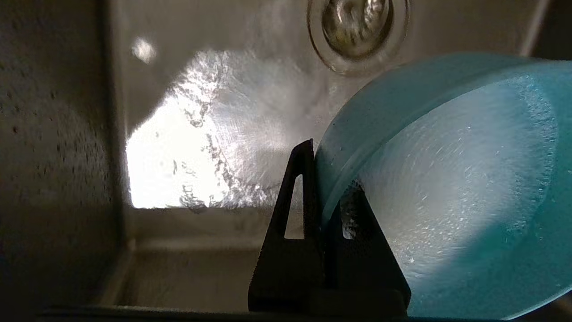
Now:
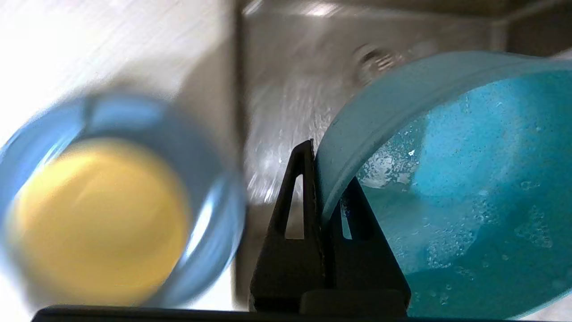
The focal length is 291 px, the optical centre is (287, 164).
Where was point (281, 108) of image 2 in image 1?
[189, 58]
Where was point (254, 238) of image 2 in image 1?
[134, 272]
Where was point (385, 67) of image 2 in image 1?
[375, 7]
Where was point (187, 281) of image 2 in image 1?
out of view
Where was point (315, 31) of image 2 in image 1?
out of view
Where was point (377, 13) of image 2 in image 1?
out of view
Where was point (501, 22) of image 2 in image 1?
out of view
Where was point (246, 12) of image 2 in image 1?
out of view
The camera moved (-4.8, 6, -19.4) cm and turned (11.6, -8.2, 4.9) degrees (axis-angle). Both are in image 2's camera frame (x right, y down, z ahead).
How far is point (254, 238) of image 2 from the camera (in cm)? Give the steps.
Match in image 1: (134, 272)
Lens distortion: small
With the camera's turn undone = (134, 272) rotated by (-11.6, 8.2, -4.9) degrees = (184, 348)
Parallax in y = 348 - 238 = 110 px
Pixels from centre = 348 - 164 = 184 px
Depth = (focal length * move down - pixels from centre * move ahead) / parallax = (291 * 6 - 184 * (-19.4)) / 110 = (1746 - (-3569.6)) / 110 = 5315.6 / 110 = 48.3 cm
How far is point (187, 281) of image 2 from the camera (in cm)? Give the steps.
Match in image 1: out of view, so can't triangulate
Depth by eye ≈ 26.9 cm
